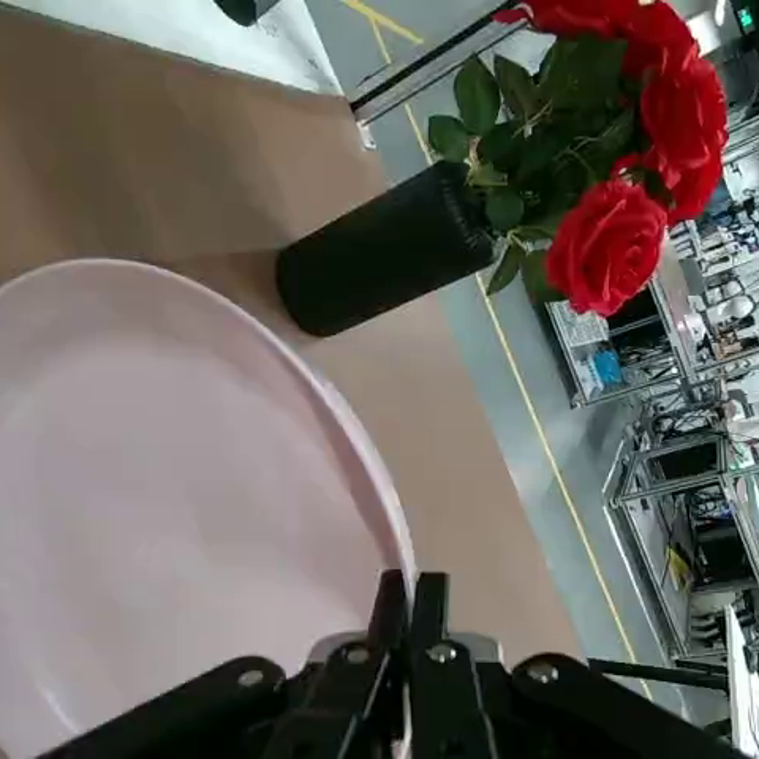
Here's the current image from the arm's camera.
- gripper opening for the black vase at pixel column 416, row 237: 3.6 in
- closest between the round plate and the black vase at pixel column 416, row 237: The round plate
- line length the round plate at pixel column 171, row 505 to the black vase at pixel column 416, row 237: 13.9 in
